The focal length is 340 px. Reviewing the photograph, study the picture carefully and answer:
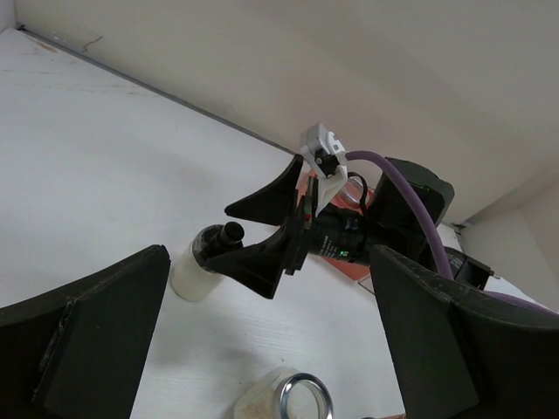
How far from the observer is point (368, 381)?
0.54m

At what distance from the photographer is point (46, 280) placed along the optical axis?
38.0 centimetres

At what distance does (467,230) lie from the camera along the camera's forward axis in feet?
3.38

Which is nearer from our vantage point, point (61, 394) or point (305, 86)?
point (61, 394)

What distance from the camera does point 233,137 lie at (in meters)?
0.69

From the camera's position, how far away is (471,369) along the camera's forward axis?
7.1 centimetres

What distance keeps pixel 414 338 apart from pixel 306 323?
45.2cm

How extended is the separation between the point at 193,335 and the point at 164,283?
0.32 m

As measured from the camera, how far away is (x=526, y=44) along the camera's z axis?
1.973ft

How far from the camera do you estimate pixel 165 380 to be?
38.9cm

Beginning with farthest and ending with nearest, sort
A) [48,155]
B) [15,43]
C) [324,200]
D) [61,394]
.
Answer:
1. [15,43]
2. [48,155]
3. [324,200]
4. [61,394]

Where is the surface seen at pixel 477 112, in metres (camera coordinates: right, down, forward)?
(0.411, -0.216, 0.712)

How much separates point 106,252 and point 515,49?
2.464 feet

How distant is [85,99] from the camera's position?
54.3 centimetres

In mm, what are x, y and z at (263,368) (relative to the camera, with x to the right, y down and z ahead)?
(-25, 208, 458)

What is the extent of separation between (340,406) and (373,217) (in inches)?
12.09

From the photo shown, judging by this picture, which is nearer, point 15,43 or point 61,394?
point 61,394

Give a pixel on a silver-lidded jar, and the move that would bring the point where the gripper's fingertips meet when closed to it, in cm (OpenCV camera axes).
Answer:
(293, 401), offset (1.7, 17.6, 19.9)
